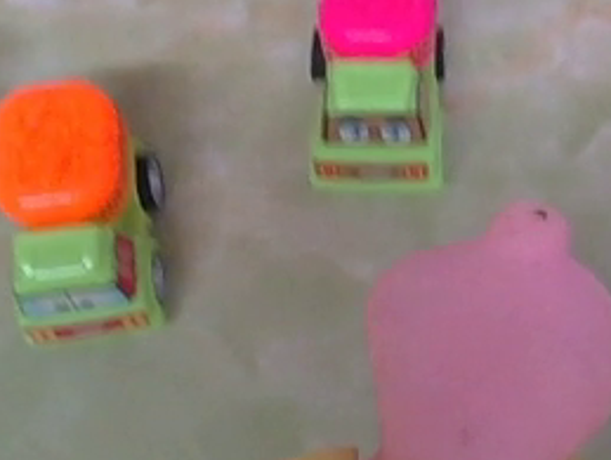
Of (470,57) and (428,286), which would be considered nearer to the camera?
(428,286)

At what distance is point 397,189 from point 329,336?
3.6 cm

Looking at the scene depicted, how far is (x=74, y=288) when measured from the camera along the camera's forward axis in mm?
190

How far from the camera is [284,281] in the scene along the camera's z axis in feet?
0.69

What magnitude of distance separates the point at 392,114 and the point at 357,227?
0.03 metres

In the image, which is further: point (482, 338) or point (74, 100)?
point (74, 100)

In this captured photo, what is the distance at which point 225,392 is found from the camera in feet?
0.68

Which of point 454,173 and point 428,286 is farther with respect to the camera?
point 454,173

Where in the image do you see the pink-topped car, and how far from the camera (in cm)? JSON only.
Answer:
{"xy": [378, 67], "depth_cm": 19.0}

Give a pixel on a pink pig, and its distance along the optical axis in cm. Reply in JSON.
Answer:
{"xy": [491, 347], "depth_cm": 8.1}

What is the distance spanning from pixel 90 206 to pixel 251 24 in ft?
0.23

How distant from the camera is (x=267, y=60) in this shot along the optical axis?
8.96 inches

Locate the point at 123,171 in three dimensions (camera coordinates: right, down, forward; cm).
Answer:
(-3.7, -1.3, 19.6)

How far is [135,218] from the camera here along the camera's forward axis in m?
0.20

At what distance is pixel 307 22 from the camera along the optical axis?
0.752ft

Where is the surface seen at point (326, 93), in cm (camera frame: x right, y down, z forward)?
(0.5, -2.9, 19.2)

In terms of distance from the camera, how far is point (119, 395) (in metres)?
0.21

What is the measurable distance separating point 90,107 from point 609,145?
0.12 meters

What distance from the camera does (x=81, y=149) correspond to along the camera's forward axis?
0.617 feet
